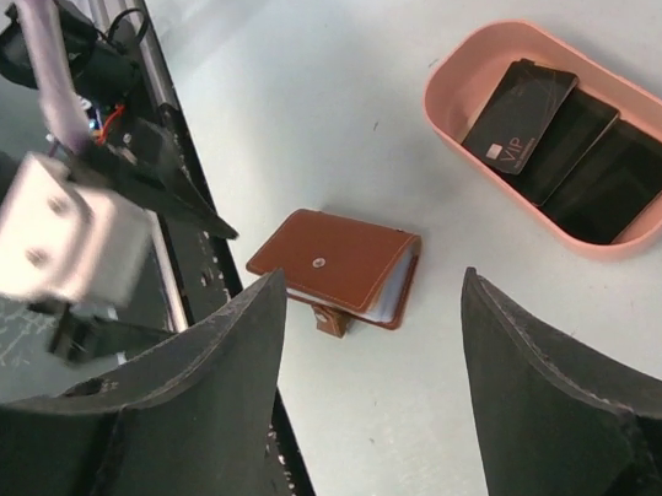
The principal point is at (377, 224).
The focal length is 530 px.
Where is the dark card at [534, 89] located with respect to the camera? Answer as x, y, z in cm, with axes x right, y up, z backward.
(11.4, 9.9, -38.5)

